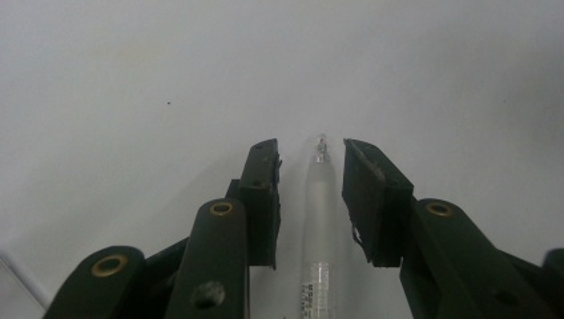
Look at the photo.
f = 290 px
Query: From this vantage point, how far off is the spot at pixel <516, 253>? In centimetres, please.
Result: Roughly 11.5 cm.
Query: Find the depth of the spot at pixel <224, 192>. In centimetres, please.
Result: Roughly 12.1 cm.
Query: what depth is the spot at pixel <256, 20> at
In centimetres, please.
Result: Roughly 17.3 cm.
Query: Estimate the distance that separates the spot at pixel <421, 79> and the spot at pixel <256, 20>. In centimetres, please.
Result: Roughly 10.1 cm.
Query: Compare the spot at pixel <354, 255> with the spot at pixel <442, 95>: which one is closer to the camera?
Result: The spot at pixel <354, 255>.
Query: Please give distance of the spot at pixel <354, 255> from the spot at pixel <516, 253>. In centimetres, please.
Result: Roughly 6.6 cm.
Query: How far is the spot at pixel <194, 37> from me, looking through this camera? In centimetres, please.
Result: Roughly 16.3 cm.
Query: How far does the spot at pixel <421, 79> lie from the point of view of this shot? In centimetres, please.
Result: Roughly 15.8 cm.
